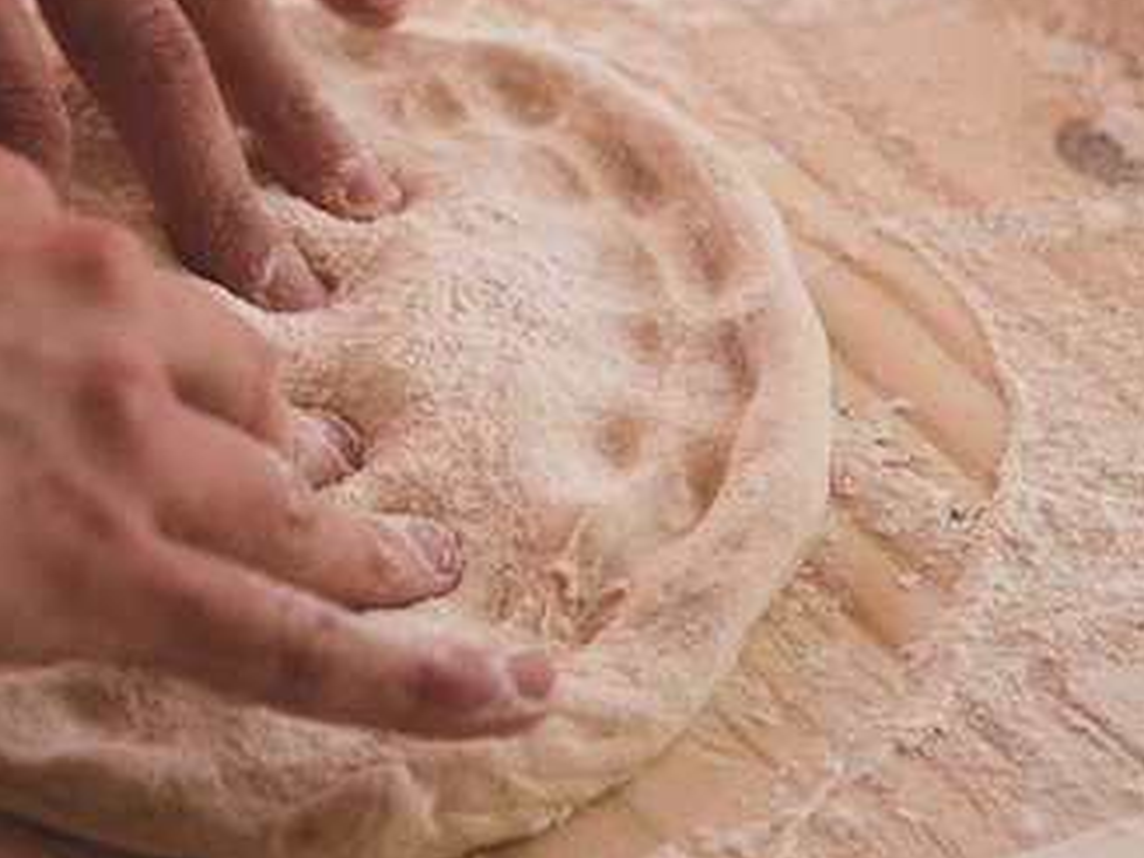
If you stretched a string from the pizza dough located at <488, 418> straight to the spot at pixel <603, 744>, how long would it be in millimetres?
About 70 mm apart.
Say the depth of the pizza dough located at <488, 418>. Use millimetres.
474 mm or so.
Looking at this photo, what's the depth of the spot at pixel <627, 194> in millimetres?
533 mm or so.
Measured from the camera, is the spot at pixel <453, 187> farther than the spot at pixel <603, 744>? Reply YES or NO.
YES.
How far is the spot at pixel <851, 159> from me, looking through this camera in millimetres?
580 mm from the camera.
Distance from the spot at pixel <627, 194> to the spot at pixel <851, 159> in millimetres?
Around 74 mm.
